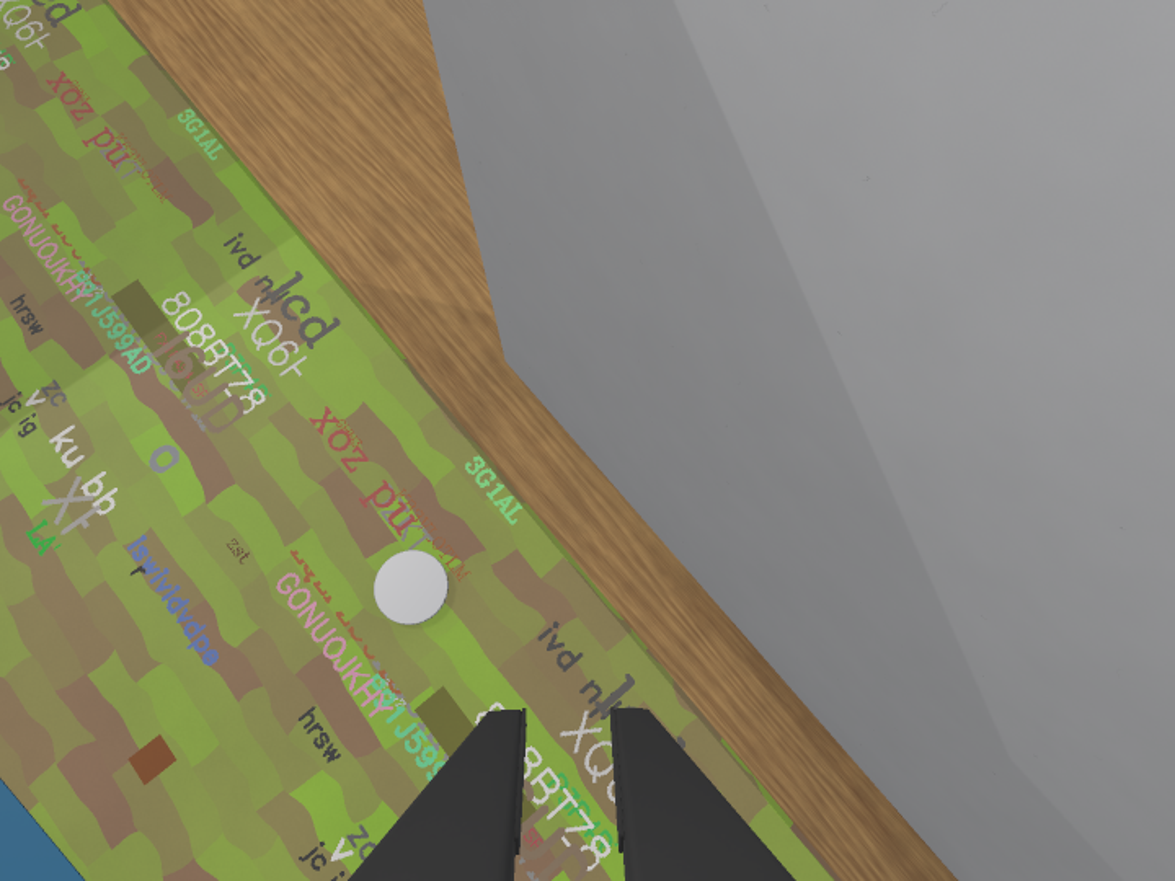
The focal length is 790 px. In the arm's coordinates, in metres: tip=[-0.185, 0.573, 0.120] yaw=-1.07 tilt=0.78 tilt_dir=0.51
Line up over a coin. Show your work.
Coin: pixel (410, 588)
Where the gripper would land, going straight down: (573, 701)
Offset right in the picture ≈ -0.051 m
Offset up in the picture ≈ 0.035 m
Picture right, in the arm's axes = (cos(yaw), sin(yaw)) = (cos(-1.07), sin(-1.07)) = (0.480, -0.877)
Picture up, in the arm's axes = (-sin(yaw), cos(yaw)) = (0.877, 0.480)
Move = offset right · picture right + offset up · picture up = -0.051 · (0.480, -0.877) + 0.035 · (0.877, 0.480) = (0.006, 0.062) m
New position = tip + move = (-0.185, 0.573) + (0.006, 0.062) = (-0.179, 0.635) m
Length of the move = √(0.006² + 0.062²) = 0.062 m
Lined up before moving (within 0.02 m)? 0.062 ≥ 0.02, so no
